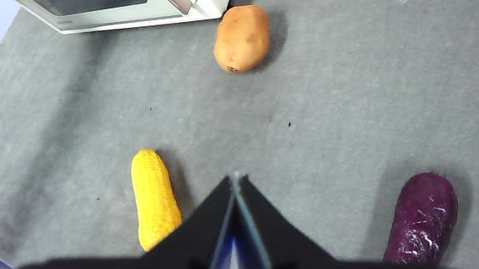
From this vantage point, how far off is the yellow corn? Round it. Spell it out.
Forty centimetres.
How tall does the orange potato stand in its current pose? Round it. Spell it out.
Six centimetres.
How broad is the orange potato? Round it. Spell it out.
Six centimetres.
